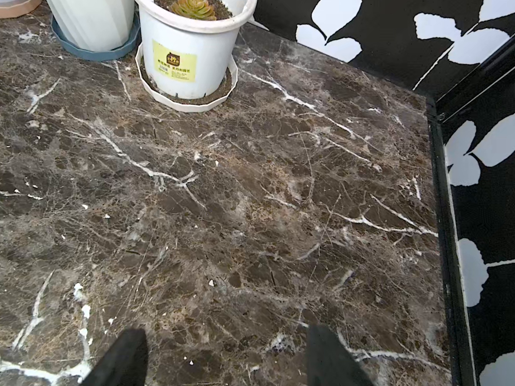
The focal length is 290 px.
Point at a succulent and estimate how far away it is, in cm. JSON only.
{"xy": [190, 6], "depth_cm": 39.6}
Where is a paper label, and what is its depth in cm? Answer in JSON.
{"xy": [175, 64], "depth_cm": 40.5}
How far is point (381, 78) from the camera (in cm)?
61.1
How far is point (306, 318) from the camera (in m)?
0.36
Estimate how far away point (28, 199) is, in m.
0.35
